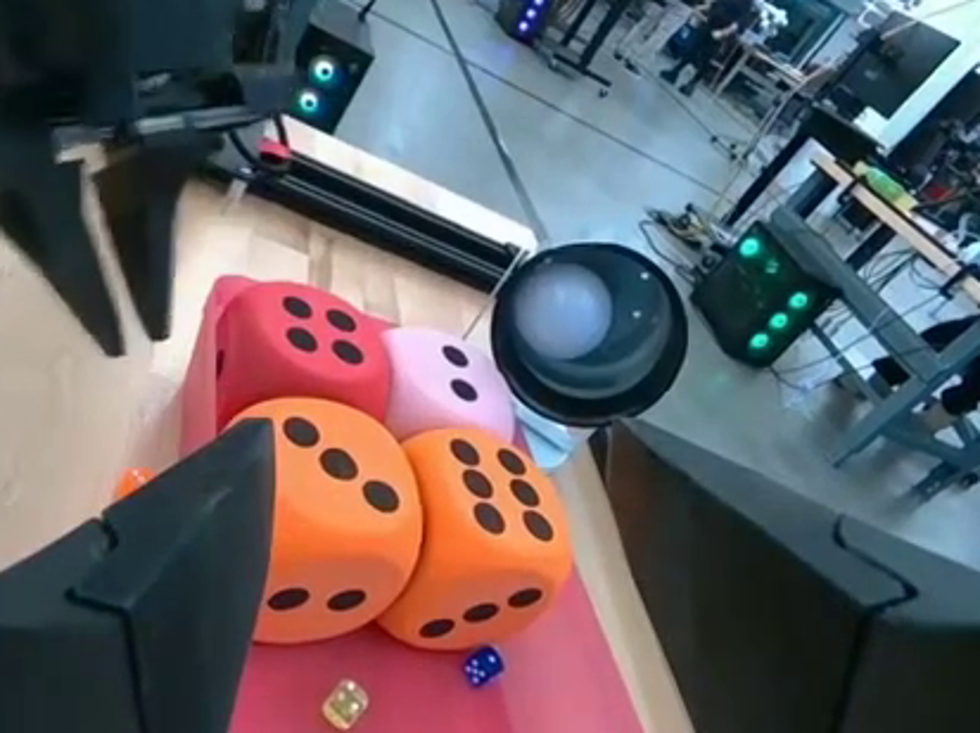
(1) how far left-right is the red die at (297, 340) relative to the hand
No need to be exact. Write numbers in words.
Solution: Five centimetres left
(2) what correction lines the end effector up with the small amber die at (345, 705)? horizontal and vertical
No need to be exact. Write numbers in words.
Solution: Three centimetres left, then twenty-one centimetres down
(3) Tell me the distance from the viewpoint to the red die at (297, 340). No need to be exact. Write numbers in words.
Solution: Thirty-eight centimetres
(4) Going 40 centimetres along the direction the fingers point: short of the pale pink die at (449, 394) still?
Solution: Nope
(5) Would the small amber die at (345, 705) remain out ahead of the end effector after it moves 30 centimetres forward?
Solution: Nope
